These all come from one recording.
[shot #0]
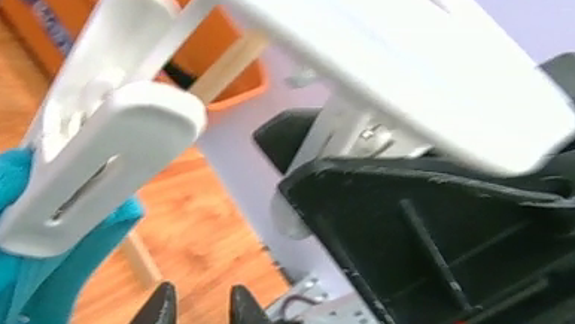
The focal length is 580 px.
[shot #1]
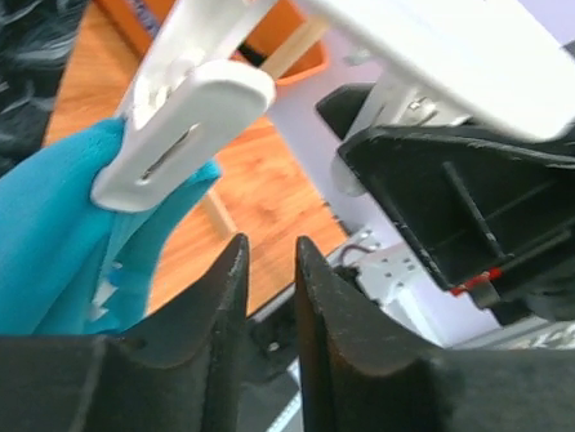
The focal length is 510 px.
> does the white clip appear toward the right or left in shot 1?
Left.
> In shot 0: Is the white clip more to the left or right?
Left.
